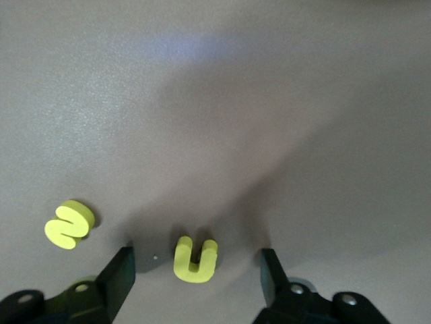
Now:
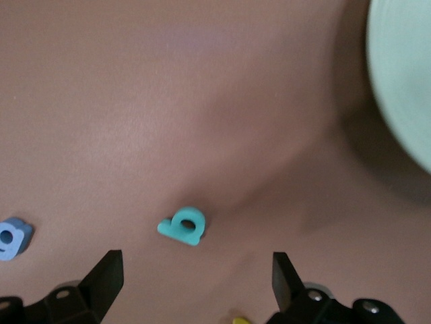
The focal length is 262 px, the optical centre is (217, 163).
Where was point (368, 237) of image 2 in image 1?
[243, 54]
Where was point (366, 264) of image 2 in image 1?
[244, 101]
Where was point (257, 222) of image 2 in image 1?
[67, 33]
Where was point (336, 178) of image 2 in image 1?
out of view
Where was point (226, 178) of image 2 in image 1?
out of view
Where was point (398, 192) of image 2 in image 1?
out of view
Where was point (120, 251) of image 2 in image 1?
on the gripper
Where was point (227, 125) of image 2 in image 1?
out of view
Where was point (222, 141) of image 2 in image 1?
out of view
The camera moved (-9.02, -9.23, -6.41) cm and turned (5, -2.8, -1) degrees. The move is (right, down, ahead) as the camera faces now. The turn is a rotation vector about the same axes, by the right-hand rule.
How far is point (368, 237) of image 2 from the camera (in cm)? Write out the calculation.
Same point in image 1: (243, 54)
Lens distortion: small
With the camera's turn undone = (243, 54) rotated by (-5, 2.8, 1) degrees = (257, 80)
Shift in y = 80 - 237 = -157 px
Pixels from centre = 80 - 163 = -83 px
Depth = (focal length · move down - pixels from centre · move ahead) / shift = (262 · (-9.23) - (-83) · (-6.41)) / (-157) = (-2418.26 - 532.03) / (-157) = -2950.29 / (-157) = 18.8 cm
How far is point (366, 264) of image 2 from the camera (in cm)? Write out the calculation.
Same point in image 1: (244, 101)
Lens distortion: small
With the camera's turn undone = (244, 101) rotated by (-5, 2.8, 1) degrees = (257, 125)
Shift in y = 125 - 264 = -139 px
Pixels from centre = 125 - 163 = -38 px
Depth = (focal length · move down - pixels from centre · move ahead) / shift = (262 · (-9.23) - (-38) · (-6.41)) / (-139) = (-2418.26 - 243.58) / (-139) = -2661.84 / (-139) = 19.1 cm
